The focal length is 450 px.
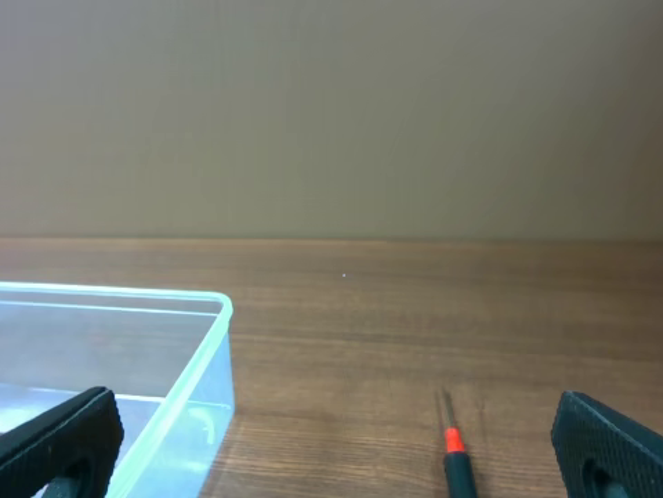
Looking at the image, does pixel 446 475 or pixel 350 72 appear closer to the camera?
pixel 446 475

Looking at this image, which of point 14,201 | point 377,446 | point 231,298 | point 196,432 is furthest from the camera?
point 14,201

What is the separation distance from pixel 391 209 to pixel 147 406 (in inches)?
15.55

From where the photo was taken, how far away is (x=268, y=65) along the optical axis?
563 mm

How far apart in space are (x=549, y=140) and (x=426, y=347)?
1.086ft

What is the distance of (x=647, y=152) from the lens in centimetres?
55.3

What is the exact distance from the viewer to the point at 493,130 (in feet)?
1.85

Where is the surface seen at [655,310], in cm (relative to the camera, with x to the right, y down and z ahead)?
(33.2, 6.3, 45.0)

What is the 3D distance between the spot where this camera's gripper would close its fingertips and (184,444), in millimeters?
199

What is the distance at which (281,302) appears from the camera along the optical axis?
1.632ft

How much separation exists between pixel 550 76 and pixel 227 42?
0.40 m

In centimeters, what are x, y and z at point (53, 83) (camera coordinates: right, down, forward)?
(-37.8, -22.4, 60.8)

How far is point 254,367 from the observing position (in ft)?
1.32

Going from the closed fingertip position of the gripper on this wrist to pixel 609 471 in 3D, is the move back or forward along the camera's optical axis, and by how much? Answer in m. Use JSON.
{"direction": "back", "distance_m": 0.019}

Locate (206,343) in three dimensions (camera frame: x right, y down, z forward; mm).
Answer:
(-75, 57, 272)

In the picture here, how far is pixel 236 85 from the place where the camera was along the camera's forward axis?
578 millimetres

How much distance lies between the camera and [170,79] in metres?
0.58

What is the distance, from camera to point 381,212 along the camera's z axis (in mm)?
629

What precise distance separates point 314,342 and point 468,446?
17.0cm

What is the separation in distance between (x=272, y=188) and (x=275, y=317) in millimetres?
226

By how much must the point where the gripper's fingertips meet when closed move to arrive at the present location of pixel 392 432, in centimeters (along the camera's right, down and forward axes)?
(4.4, 10.0, 23.3)

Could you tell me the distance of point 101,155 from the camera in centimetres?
64.4

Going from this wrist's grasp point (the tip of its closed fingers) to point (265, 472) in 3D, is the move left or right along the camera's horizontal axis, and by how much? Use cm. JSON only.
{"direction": "left", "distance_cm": 4.6}

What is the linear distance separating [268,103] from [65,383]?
39.3 cm

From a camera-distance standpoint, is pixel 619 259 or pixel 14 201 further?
pixel 14 201

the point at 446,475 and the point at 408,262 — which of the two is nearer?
the point at 446,475

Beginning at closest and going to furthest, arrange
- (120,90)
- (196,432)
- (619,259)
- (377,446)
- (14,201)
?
(196,432) < (377,446) < (619,259) < (120,90) < (14,201)
